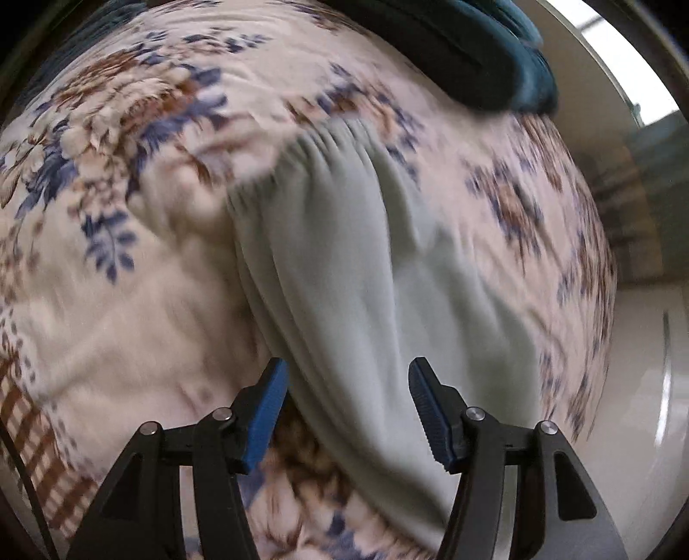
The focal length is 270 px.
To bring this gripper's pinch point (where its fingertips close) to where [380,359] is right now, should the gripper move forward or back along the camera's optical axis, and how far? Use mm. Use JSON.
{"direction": "forward", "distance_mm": 69}

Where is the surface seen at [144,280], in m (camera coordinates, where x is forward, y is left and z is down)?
(0.172, 0.165, -0.010)

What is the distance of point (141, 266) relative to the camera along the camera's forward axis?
0.17m

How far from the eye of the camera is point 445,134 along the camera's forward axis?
0.38 metres

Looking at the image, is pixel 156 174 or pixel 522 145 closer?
pixel 156 174

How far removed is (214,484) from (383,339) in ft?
0.55

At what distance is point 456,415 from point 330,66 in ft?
1.52

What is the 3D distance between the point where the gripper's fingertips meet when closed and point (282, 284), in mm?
84

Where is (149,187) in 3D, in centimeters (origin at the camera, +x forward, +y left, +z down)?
(18.0, 17.9, -9.6)

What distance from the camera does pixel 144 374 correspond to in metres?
0.16

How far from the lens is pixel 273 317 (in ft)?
0.65

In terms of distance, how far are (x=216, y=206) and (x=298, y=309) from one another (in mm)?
121

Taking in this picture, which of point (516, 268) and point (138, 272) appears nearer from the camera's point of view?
point (138, 272)

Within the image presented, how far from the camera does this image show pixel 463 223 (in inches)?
13.74

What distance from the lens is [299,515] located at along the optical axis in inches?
7.49

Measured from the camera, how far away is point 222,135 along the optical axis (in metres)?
0.22

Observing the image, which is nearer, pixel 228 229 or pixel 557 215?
pixel 228 229

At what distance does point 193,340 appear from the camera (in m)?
0.18

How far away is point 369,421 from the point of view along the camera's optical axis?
185mm

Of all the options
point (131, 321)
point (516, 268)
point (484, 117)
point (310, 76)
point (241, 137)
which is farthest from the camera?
point (484, 117)

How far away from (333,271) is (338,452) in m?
0.16

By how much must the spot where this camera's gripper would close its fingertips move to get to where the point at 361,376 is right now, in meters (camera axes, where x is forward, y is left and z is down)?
(0.056, -0.011, 0.026)

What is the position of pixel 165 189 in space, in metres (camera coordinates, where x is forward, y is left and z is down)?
(0.186, 0.163, -0.092)

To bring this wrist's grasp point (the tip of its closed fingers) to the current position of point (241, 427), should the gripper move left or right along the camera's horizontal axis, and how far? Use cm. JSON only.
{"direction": "left", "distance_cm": 3.2}

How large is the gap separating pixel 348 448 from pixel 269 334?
12.0 centimetres

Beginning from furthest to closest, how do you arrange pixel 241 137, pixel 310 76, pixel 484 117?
1. pixel 484 117
2. pixel 310 76
3. pixel 241 137

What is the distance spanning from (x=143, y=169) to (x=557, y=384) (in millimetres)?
778
